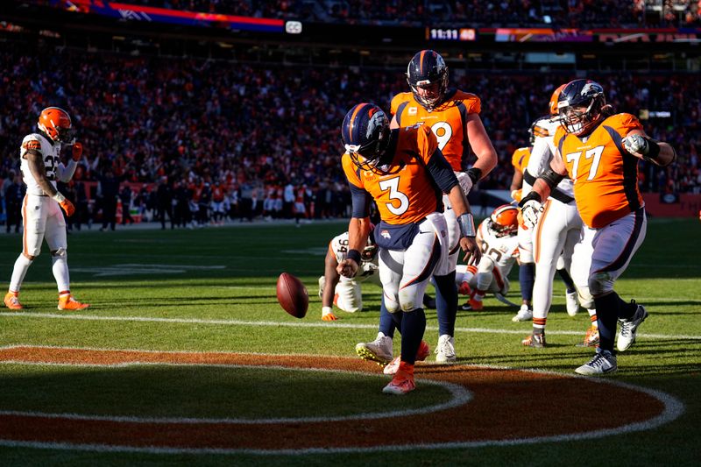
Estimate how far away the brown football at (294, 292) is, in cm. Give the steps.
Edges: (292, 275), (292, 316)
Real size ≈ 31.8 cm
Size in the image = 316 − 275 = 41 px
Focal length ≈ 970 px
Depth = focal length × real size ÷ size in the image = 970 × 31.8 ÷ 41 = 752.3 cm
